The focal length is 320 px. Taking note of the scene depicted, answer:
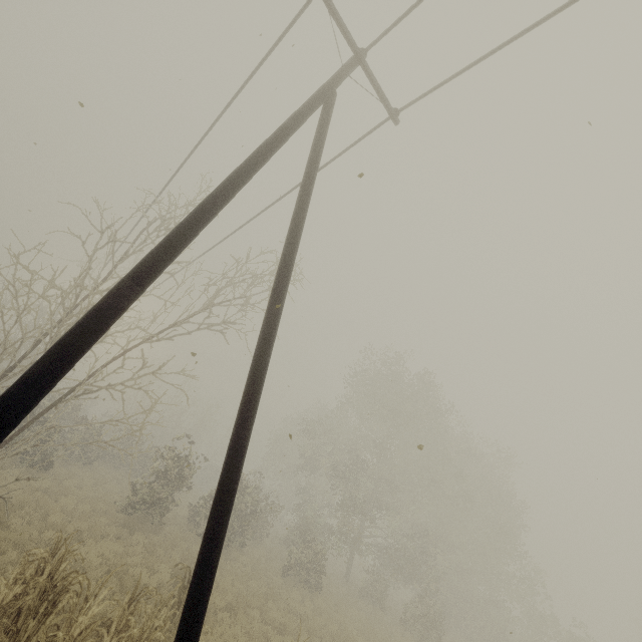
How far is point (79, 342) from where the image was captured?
310cm

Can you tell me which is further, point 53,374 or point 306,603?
point 306,603

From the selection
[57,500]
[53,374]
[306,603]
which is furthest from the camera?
[306,603]

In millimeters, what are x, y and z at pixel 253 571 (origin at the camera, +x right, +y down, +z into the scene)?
(-3497, 12926, 16578)

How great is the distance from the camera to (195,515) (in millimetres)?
18234

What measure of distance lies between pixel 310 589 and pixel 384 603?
7716 mm

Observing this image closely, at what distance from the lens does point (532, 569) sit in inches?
954

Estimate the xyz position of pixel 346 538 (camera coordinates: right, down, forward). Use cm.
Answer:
(173, 1469, 2172)

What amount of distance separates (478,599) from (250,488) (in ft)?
67.5

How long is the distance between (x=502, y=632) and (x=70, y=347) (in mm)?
32681

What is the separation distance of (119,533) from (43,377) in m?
13.6

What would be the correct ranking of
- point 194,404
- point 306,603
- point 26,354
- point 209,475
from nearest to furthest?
point 26,354, point 306,603, point 194,404, point 209,475

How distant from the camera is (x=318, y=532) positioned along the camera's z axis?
21.6 m

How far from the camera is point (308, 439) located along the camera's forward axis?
27.4 meters

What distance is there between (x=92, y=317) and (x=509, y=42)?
24.1 ft

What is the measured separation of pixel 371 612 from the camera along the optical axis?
62.0ft

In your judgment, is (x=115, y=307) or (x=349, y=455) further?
(x=349, y=455)

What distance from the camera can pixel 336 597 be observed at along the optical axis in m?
18.7

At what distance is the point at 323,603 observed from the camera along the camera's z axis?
15477mm

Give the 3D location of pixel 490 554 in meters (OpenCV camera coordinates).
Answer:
(12.56, 17.34, 23.86)

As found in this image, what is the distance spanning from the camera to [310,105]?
5.51 metres

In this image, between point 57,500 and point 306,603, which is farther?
point 306,603

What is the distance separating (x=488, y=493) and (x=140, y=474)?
93.6 ft
